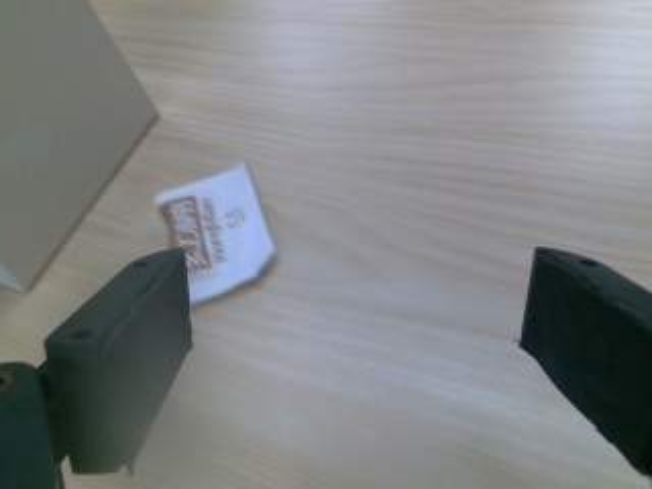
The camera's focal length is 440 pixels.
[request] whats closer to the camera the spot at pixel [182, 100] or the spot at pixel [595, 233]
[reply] spot at pixel [595, 233]
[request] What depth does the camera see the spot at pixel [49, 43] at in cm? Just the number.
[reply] 19.4
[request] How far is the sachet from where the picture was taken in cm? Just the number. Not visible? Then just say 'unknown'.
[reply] 20.7
